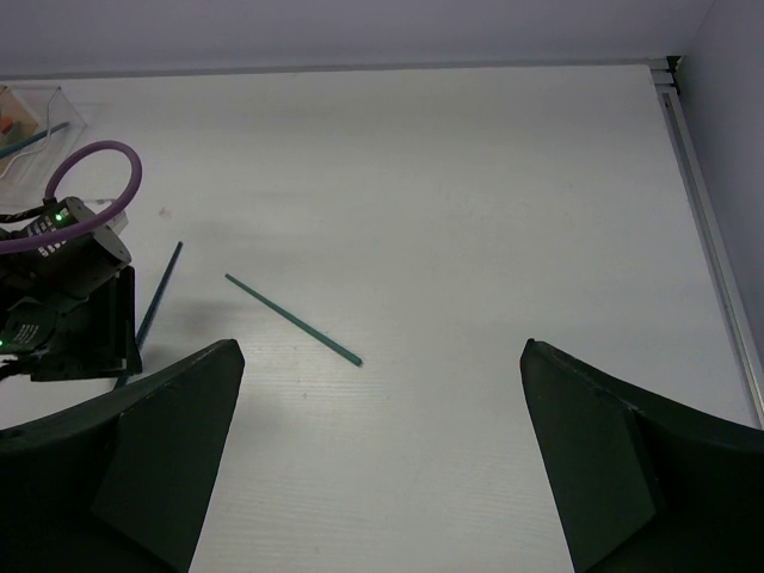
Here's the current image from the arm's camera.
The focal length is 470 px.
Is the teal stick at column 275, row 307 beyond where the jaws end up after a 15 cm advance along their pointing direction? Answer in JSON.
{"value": true}
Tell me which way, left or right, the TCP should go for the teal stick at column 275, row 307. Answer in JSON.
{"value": "left"}
